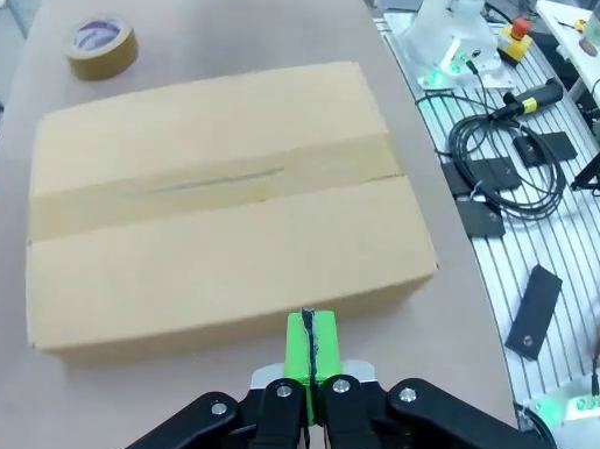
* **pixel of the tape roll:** (103, 43)
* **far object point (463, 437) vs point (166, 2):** Point (166, 2)
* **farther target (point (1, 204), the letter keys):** Not found
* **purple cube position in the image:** Not found
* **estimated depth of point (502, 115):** 72.2 cm
